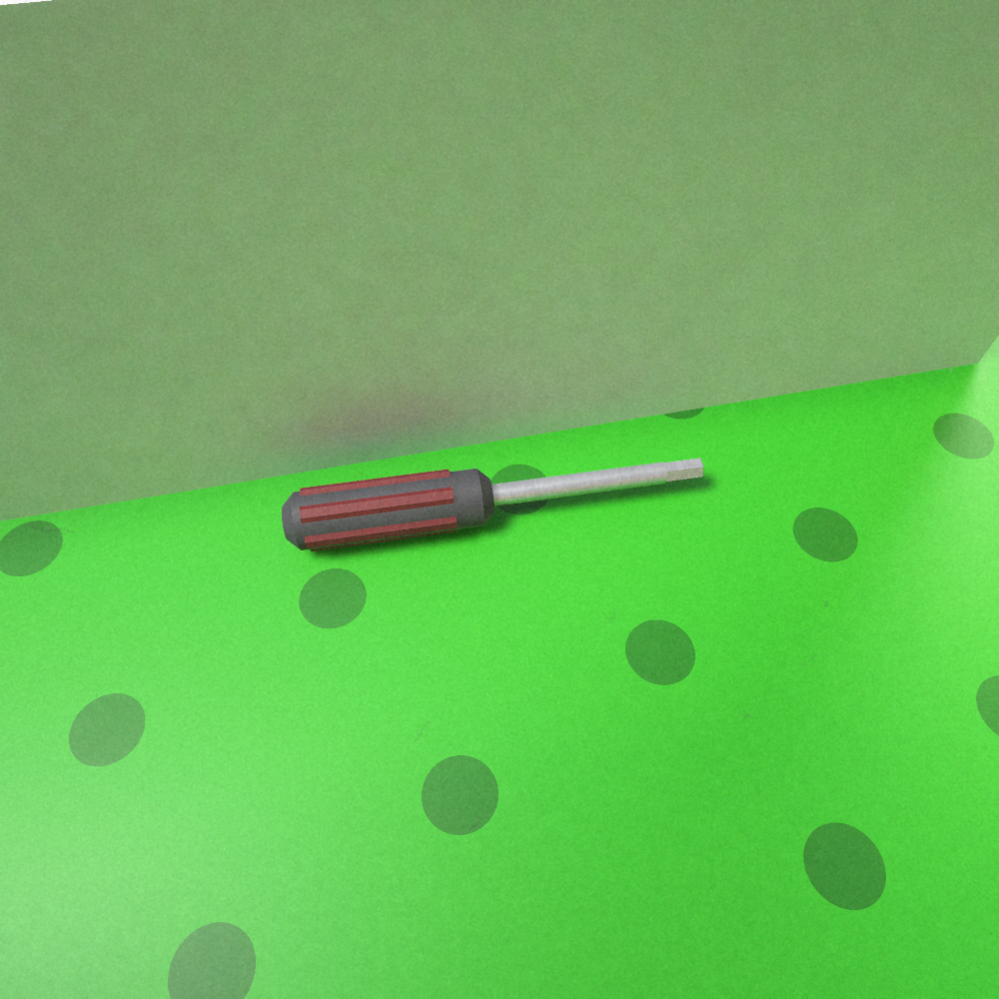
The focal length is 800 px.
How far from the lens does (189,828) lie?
166 mm

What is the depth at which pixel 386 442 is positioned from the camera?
21.3 centimetres

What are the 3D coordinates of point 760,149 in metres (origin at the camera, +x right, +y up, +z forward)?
(0.053, 0.070, 0.160)

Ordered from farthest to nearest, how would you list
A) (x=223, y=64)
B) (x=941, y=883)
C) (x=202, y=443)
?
(x=202, y=443) > (x=941, y=883) > (x=223, y=64)

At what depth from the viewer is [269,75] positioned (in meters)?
0.129

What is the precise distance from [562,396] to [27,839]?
0.157 metres

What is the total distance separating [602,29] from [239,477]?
137 millimetres

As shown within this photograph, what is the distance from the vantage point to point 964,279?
0.206 meters

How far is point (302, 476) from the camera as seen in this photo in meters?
0.215

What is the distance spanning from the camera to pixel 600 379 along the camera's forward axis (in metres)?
0.209

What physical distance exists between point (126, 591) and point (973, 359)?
24.5 cm

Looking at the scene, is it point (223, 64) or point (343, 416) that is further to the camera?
point (343, 416)

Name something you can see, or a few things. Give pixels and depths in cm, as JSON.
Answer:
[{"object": "screwdriver", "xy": [442, 501], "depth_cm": 19.4}]

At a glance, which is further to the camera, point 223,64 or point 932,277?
point 932,277

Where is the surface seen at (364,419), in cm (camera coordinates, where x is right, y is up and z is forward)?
(-3.4, 2.0, 20.3)

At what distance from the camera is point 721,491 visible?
213mm

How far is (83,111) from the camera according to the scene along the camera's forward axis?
128mm

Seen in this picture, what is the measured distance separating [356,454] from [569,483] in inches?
2.29
